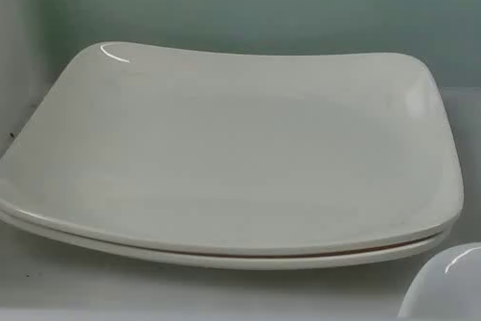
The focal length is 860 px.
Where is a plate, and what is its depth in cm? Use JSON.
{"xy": [188, 151], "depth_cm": 48.7}
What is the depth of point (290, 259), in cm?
38.4
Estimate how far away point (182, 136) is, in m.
0.501
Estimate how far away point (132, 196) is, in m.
0.439
